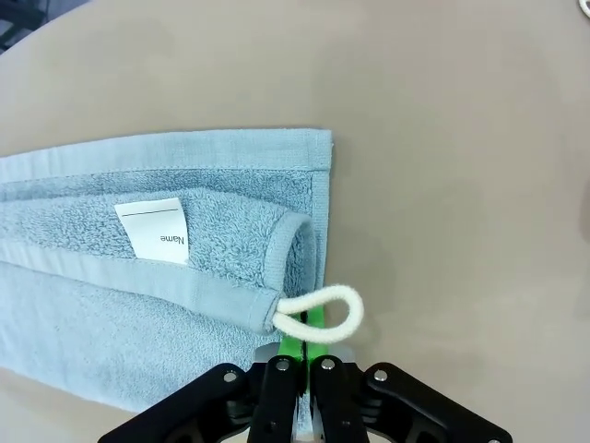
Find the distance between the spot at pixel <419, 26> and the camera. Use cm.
Depth: 13.0 cm.
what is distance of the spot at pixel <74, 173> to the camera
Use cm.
Estimated at 15.9 cm.
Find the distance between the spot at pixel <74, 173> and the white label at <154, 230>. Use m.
roughly 0.070 m
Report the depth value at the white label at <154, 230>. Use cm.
It's 14.4 cm away.
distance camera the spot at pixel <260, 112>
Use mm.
The spot at pixel <260, 112> sits about 145 mm away.
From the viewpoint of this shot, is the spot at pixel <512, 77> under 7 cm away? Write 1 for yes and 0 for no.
0
